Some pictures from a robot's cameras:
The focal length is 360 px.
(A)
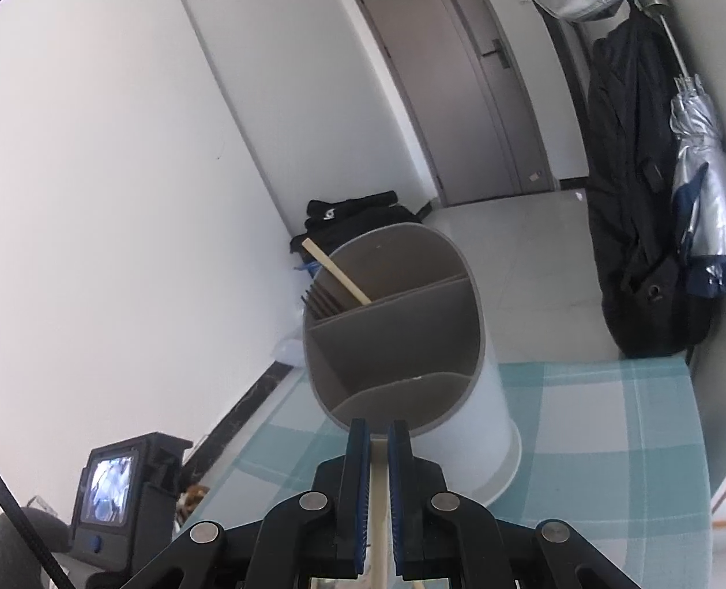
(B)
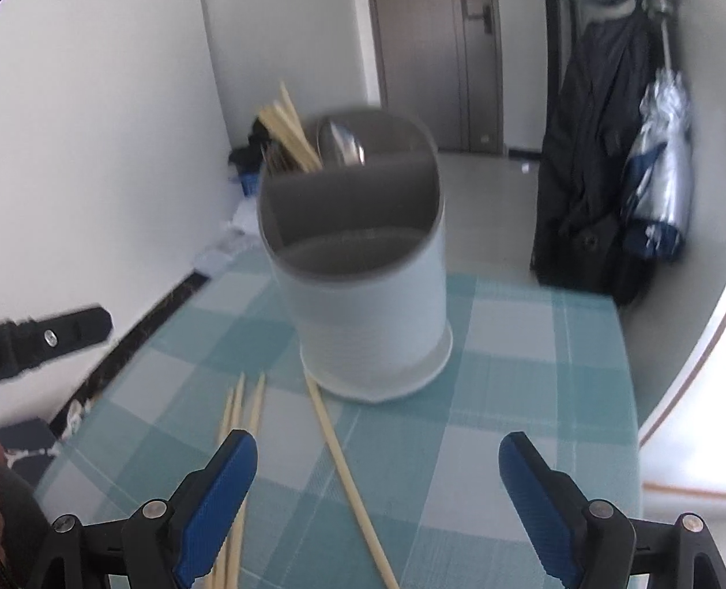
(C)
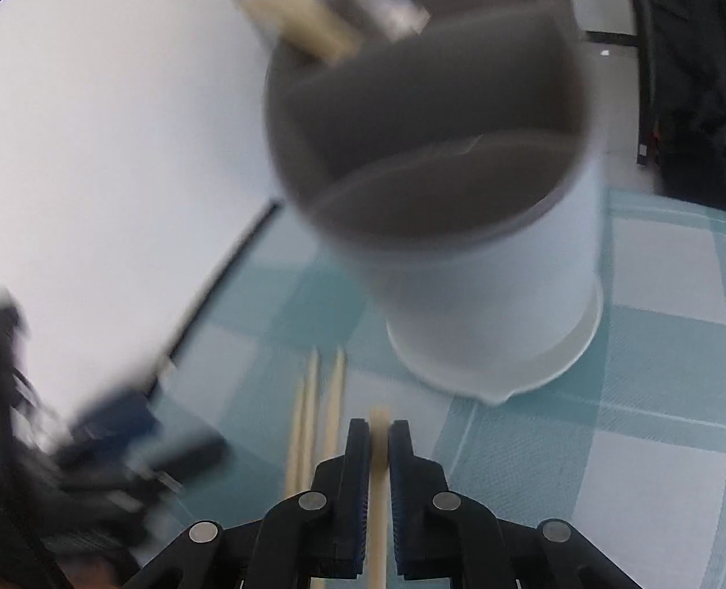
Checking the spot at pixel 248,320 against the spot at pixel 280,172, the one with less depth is the spot at pixel 280,172.
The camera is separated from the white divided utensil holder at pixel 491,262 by 3 inches.
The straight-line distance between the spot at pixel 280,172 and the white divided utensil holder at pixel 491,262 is 3 inches.
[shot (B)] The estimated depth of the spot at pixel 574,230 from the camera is 15 inches.
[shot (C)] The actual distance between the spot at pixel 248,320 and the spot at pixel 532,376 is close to 8 inches.
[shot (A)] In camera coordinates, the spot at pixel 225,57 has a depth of 48 inches.
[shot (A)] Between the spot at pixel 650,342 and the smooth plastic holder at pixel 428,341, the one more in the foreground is the smooth plastic holder at pixel 428,341.
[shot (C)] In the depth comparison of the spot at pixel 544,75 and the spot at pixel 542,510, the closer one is the spot at pixel 544,75.
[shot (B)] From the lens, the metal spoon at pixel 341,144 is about 9 inches away.
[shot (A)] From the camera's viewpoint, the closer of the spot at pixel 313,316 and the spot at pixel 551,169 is the spot at pixel 313,316.
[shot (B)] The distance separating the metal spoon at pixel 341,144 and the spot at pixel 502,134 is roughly 92 inches.
